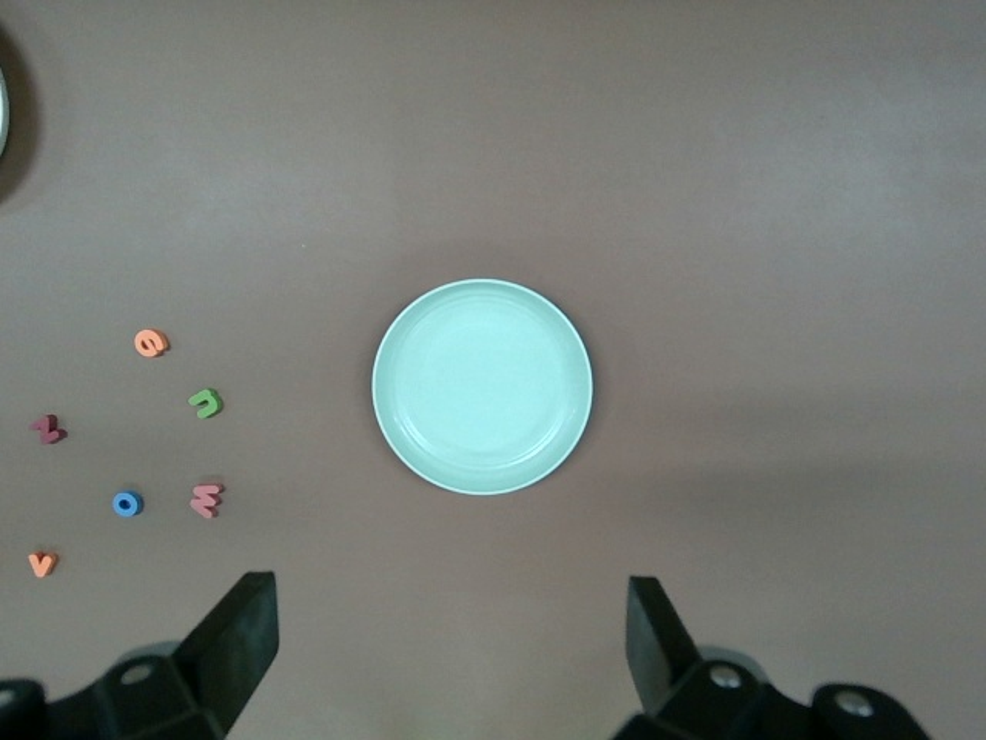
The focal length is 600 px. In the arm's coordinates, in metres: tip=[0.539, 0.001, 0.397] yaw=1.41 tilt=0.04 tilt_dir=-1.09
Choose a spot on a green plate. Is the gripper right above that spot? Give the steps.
Green plate: at (482, 386)
Going straight down, the gripper lands at: (495, 376)
Gap right in the image ≈ -0.012 m
Gap up in the image ≈ -0.009 m
Image right, in the arm's axes = (cos(yaw), sin(yaw)) = (cos(1.41), sin(1.41)) = (0.160, 0.987)
Image up, in the arm's axes = (-sin(yaw), cos(yaw)) = (-0.987, 0.160)
Move = gap right * image right + gap up * image up = -0.012 * (0.160, 0.987) + (-0.009) * (-0.987, 0.160) = (0.007, -0.013) m
Target = tip + move = (0.539, 0.001) + (0.007, -0.013) = (0.546, -0.012) m
Distance to move = sqrt(0.007^2 + (-0.013)^2) = 0.015 m
Lined up (within 0.02 m)? 0.015 < 0.02, so yes
